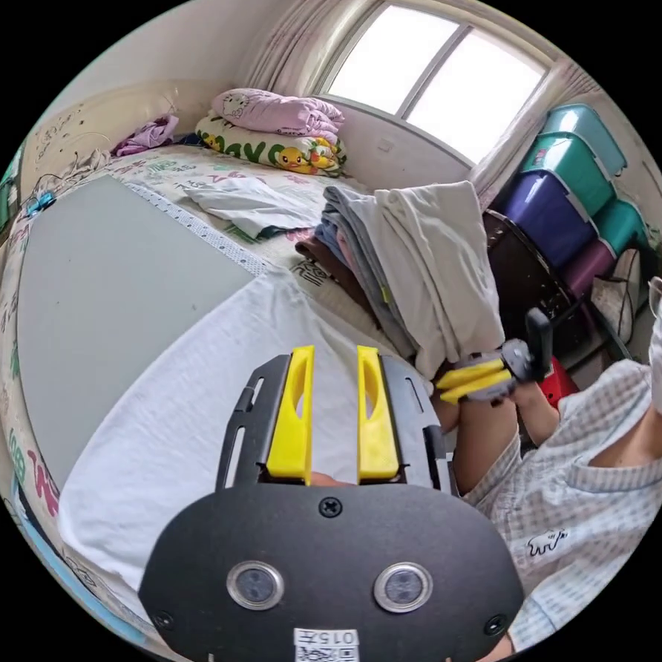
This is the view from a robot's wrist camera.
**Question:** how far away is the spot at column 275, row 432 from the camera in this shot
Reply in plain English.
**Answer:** Approximately 0.070 m.

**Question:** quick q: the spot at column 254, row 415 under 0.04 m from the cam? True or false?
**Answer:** false

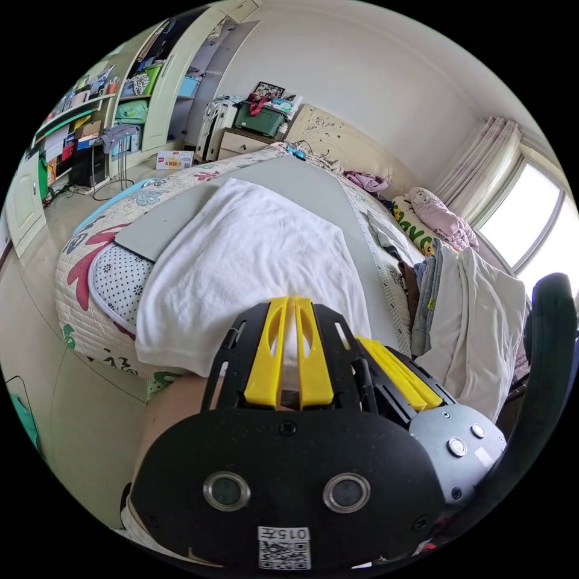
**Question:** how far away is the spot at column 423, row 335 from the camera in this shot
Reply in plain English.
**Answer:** Approximately 0.321 m.

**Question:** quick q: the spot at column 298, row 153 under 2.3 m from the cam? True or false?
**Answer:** true

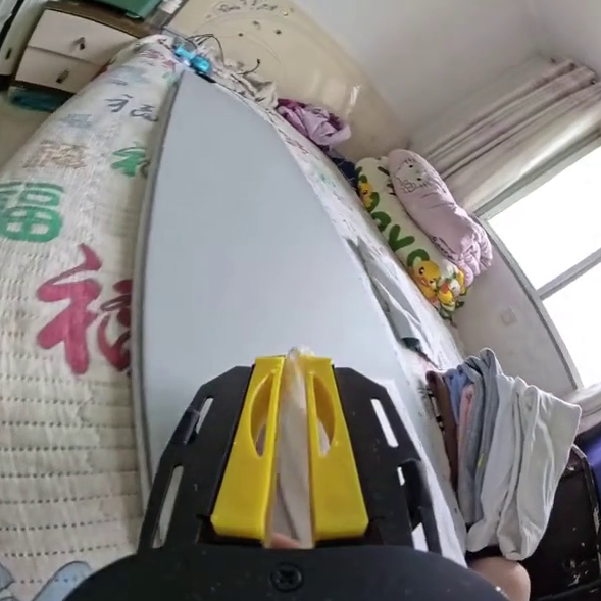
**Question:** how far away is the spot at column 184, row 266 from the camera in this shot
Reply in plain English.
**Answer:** Approximately 0.280 m.

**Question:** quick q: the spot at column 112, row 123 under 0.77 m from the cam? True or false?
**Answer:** true

